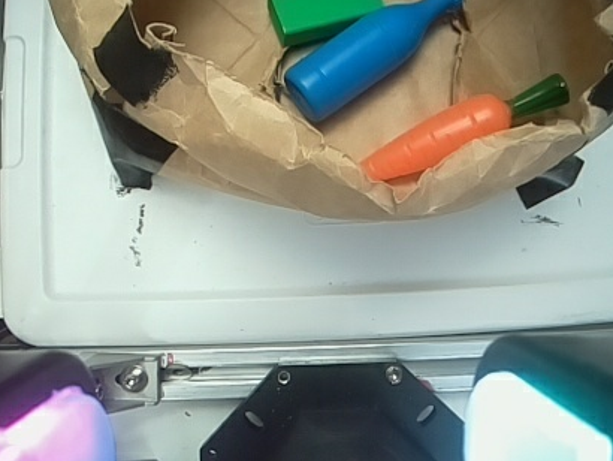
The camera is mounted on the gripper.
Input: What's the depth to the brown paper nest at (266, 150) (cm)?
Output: 16.8 cm
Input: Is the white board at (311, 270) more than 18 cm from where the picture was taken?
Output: Yes
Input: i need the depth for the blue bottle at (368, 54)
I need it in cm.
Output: 26.1 cm
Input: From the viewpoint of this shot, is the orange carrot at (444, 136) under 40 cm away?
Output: Yes
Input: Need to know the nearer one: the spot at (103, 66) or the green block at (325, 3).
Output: The spot at (103, 66)
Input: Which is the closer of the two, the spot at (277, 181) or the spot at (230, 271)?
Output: The spot at (277, 181)
